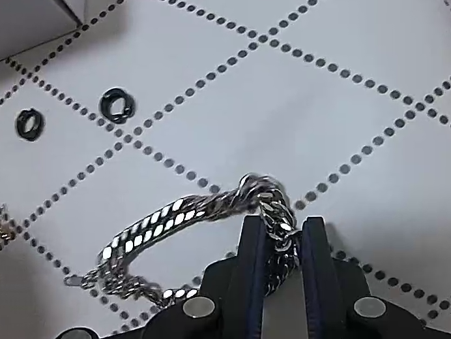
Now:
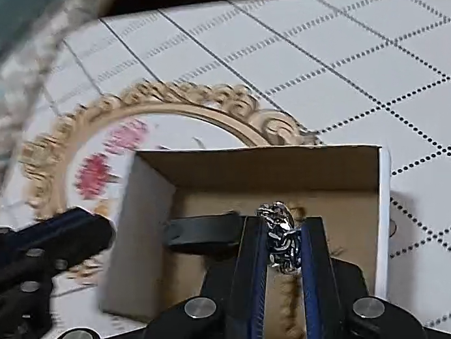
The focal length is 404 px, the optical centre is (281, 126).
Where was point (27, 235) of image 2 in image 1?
moved
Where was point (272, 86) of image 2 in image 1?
out of view
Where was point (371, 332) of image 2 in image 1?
on the gripper
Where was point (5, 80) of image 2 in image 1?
out of view
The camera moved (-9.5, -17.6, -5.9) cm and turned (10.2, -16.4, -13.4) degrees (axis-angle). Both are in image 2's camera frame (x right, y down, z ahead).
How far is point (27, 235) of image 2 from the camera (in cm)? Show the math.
In image 1: it moved, so can't triangulate
Depth by eye ≈ 15.8 cm
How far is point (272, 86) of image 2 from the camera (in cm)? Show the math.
In image 1: out of view, so can't triangulate
Depth by eye ≈ 36.4 cm
